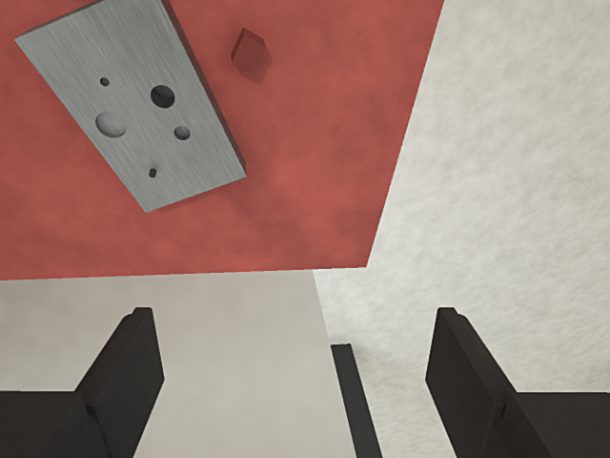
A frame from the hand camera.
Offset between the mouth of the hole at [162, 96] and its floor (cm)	2.4
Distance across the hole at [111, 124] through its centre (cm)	2.4
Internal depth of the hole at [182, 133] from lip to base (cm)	0.8
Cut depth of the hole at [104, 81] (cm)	0.6
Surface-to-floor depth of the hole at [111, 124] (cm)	0.6
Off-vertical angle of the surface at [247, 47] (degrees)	90
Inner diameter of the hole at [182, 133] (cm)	1.3
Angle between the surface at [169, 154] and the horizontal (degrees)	0
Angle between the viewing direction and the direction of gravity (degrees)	41
